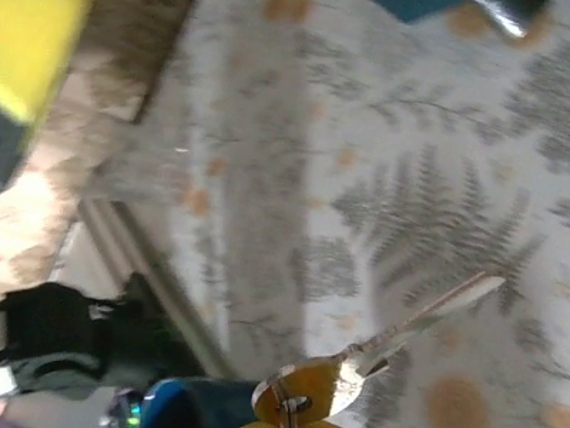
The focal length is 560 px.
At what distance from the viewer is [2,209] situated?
2.347 ft

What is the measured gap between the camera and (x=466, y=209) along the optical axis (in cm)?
33.8

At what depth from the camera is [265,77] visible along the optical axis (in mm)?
512

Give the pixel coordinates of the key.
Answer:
(388, 344)

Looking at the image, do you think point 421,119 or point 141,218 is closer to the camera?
point 421,119

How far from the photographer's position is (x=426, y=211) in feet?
1.173

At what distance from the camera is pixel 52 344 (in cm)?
42.7

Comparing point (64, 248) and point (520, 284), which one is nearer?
point (520, 284)

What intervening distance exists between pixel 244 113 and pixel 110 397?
0.343 metres

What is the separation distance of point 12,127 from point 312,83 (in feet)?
1.112

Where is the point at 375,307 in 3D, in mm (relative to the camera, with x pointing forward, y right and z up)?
(371, 60, -62)

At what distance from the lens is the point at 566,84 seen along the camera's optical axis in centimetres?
30.9

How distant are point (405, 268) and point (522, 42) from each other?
0.153 metres

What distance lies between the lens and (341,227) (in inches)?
16.03

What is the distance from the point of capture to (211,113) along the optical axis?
0.565 meters

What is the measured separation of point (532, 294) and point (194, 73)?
432mm

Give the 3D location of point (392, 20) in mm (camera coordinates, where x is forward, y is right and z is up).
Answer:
(414, 79, 141)

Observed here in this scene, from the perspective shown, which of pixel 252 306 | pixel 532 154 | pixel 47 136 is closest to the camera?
pixel 532 154
